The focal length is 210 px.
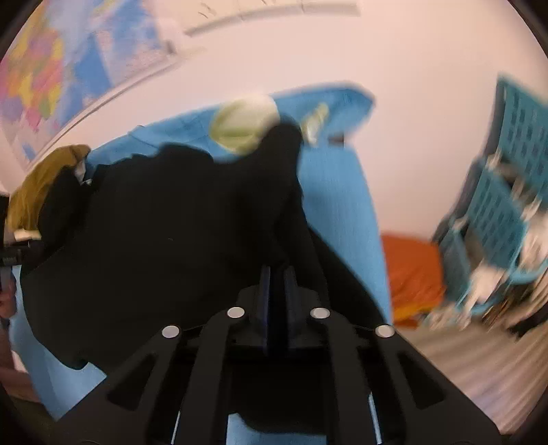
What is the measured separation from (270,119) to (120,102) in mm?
297

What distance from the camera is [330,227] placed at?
17.6cm

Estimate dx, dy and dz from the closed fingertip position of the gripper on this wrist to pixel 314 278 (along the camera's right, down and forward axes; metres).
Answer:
(0.023, -0.006, -0.013)

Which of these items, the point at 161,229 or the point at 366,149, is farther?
the point at 366,149

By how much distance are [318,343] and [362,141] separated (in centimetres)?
36.7

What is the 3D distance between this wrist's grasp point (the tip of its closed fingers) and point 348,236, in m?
0.076

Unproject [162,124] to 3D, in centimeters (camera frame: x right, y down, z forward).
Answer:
(-20.0, -17.9, 31.9)

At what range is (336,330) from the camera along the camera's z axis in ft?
0.216

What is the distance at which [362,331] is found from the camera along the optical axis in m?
0.070

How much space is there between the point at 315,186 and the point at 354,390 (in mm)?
189

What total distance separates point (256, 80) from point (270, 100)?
3.9cm

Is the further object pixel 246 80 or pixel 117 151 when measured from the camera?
pixel 117 151

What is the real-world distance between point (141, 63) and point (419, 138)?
52.1cm

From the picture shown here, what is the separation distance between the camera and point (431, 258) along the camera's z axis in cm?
51.2

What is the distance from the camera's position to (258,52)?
23.6 centimetres

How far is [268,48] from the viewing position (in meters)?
0.231

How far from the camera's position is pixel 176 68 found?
0.817 ft

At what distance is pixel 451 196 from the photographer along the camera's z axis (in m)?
0.407

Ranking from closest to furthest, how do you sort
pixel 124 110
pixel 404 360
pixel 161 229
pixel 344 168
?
pixel 404 360 < pixel 161 229 < pixel 344 168 < pixel 124 110

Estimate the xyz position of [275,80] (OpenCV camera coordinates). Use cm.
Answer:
(0.5, -21.7, 27.1)

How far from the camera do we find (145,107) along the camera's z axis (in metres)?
0.298

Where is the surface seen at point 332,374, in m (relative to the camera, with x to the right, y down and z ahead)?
(0.017, 0.043, 0.048)

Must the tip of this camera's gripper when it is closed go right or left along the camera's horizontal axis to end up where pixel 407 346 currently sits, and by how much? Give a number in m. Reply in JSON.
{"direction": "right", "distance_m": 0.046}

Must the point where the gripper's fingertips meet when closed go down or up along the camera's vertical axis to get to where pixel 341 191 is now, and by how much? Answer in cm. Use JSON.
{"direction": "up", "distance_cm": 6.8}

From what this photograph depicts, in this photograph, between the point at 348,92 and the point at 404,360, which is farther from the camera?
the point at 348,92

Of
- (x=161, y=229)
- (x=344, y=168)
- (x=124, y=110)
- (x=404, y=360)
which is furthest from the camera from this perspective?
(x=124, y=110)

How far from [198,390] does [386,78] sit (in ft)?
1.301
